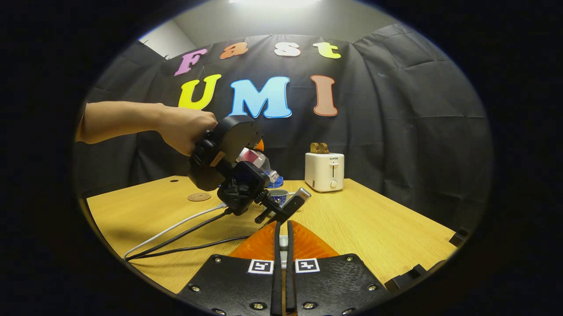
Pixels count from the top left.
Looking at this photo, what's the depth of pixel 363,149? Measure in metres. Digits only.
0.695
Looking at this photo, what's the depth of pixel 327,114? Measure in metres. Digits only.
0.720
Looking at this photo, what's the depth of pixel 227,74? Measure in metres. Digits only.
0.685
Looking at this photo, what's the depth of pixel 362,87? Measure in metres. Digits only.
0.663
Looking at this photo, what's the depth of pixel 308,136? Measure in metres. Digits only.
0.730
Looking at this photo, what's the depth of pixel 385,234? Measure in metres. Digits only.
0.188
